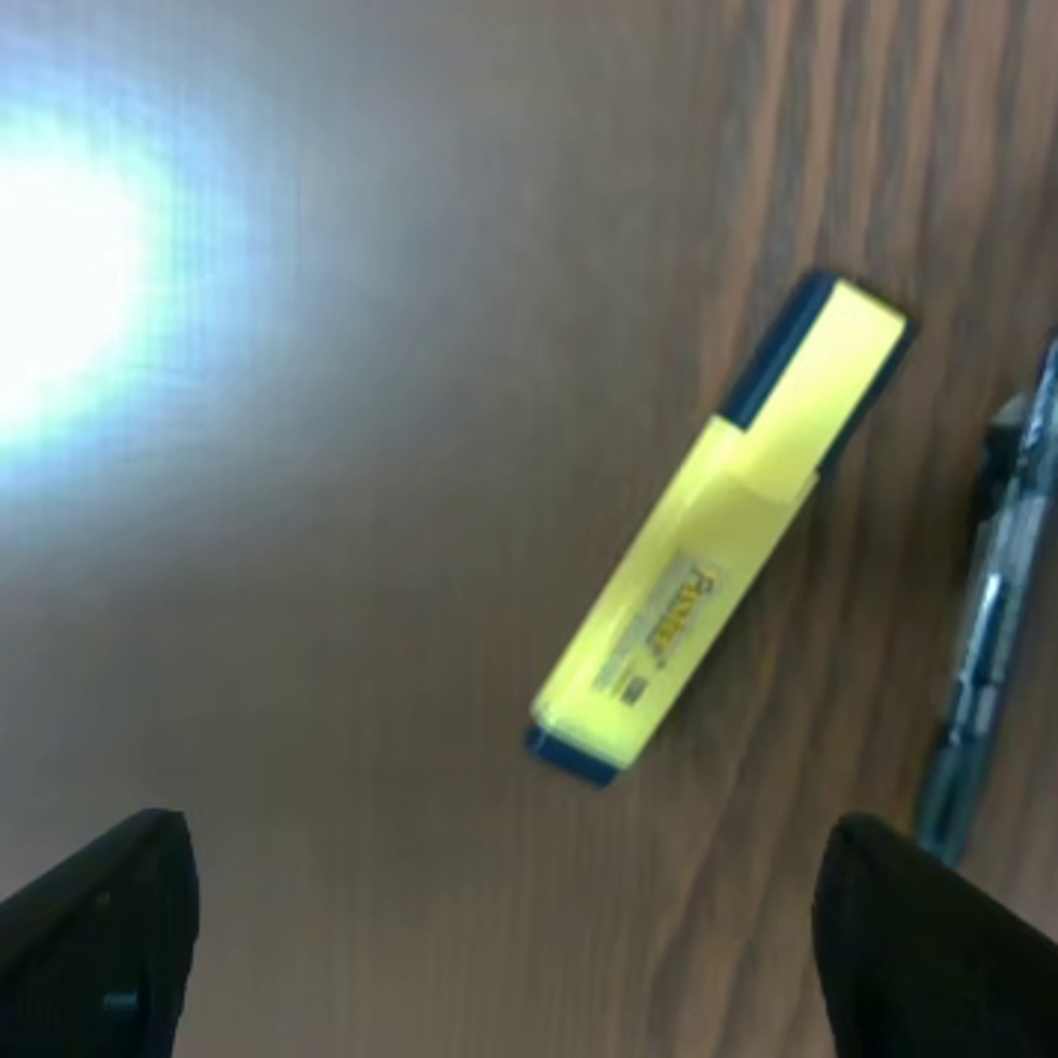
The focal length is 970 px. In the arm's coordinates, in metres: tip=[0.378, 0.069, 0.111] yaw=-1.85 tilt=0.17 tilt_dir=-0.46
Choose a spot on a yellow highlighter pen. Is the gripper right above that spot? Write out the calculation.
Yellow highlighter pen: pixel (830, 349)
Spot straight below the gripper: (477, 526)
Offset right in the image ≈ 0.068 m
Offset up in the image ≈ 0.040 m
Image right, in the arm's axes = (cos(yaw), sin(yaw)) = (cos(-1.85), sin(-1.85)) = (-0.276, -0.961)
Image up, in the arm's axes = (-sin(yaw), cos(yaw)) = (0.961, -0.276)
Move = offset right · image right + offset up · image up = 0.068 · (-0.276, -0.961) + 0.040 · (0.961, -0.276) = (0.020, -0.076) m
New position = tip + move = (0.378, 0.069) + (0.020, -0.076) = (0.398, -0.007) m
Distance to move = √(0.020² + (-0.076)²) = 0.079 m
Lined up (within 0.02 m)? 0.079 ≥ 0.02, so no
